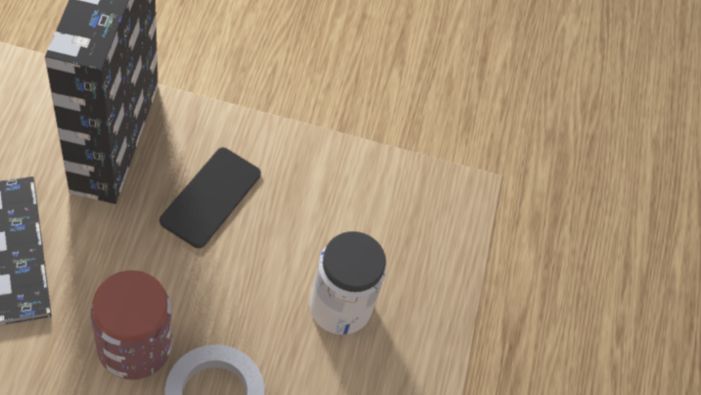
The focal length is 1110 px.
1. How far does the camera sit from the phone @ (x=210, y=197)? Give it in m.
1.45
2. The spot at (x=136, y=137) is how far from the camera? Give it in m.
1.46
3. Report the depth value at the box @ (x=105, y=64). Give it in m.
1.19
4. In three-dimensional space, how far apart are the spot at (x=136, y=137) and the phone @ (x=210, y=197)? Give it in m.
0.13
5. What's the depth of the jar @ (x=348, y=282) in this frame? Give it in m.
1.27
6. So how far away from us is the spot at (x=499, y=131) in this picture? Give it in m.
2.33
